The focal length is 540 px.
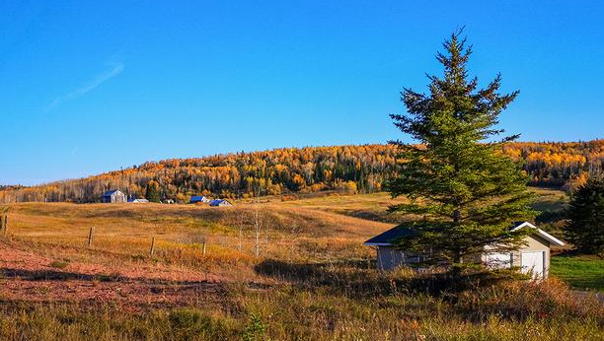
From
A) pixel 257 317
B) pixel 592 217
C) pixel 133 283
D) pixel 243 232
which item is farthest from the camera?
pixel 243 232

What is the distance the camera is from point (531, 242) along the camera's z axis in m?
30.9

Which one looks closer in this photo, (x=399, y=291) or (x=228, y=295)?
(x=228, y=295)

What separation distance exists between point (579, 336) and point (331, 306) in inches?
262

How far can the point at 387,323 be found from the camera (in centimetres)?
1023

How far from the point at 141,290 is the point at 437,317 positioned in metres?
8.50

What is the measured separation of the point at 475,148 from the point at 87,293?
1259cm

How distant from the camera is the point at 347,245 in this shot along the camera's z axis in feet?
172

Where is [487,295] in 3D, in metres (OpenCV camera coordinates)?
(5.47, 3.69, 16.05)

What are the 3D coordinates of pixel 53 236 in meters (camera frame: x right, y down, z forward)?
(-21.40, 5.66, 46.57)

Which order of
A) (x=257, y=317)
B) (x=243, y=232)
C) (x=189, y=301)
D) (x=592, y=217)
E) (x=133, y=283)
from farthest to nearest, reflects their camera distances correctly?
(x=243, y=232) → (x=592, y=217) → (x=133, y=283) → (x=189, y=301) → (x=257, y=317)

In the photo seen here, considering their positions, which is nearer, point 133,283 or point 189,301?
point 189,301

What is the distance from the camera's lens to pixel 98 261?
24.3 metres

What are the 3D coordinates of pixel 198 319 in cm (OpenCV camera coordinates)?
(-198, 288, 1042)

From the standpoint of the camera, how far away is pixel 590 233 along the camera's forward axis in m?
42.7

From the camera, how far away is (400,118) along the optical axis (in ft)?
62.2

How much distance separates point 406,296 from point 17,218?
229ft

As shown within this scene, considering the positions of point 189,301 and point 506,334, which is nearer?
point 506,334

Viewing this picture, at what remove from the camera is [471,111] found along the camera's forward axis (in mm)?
18693

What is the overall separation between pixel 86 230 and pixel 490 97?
54762 millimetres

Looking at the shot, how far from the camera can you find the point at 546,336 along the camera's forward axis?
7.17m

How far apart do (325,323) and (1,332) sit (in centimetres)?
556

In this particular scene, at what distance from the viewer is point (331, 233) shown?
2778 inches
